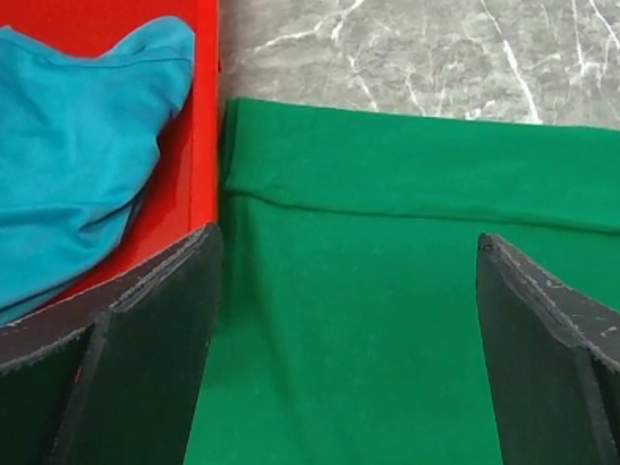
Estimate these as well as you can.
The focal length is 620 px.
How far must you still advance to be level with the green cloth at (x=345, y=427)? Give it in millimetres. Number only.
29
Work out how far left or right the green cloth is from the claw. Give it in millimetres.
left by 10
